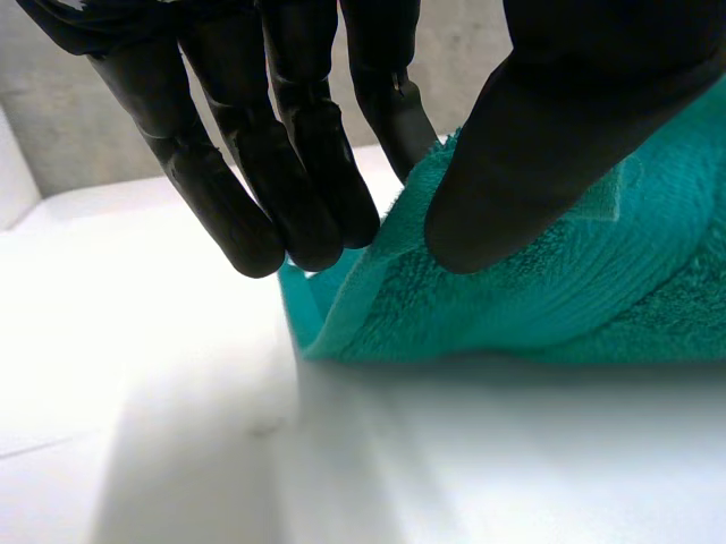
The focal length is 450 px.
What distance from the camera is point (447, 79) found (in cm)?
74.8

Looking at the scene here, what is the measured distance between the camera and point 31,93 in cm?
57.4

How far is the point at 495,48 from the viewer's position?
29.28 inches

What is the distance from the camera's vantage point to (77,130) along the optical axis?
60.9 cm

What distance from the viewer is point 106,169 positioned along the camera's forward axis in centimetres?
64.1

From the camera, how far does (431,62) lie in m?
0.727

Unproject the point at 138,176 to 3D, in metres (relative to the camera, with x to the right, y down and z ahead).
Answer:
(-0.331, -0.147, 0.650)

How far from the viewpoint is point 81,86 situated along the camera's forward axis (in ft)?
1.906

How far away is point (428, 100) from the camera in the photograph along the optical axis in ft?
2.483

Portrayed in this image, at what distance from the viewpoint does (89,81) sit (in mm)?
580
